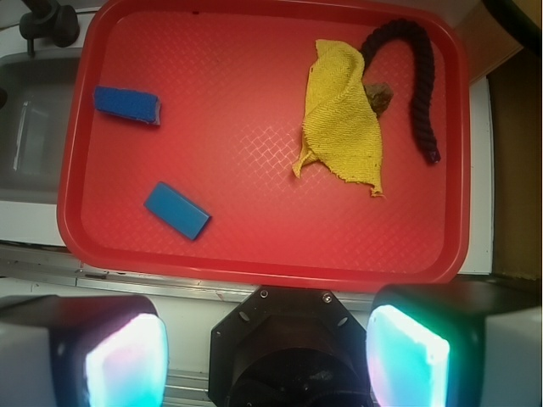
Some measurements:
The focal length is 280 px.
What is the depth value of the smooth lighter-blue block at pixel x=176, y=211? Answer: Around 0.287 m.
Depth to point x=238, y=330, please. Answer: About 0.275 m.
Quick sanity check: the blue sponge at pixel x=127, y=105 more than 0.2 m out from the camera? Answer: Yep
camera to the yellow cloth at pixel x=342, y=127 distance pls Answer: Estimated at 0.285 m.
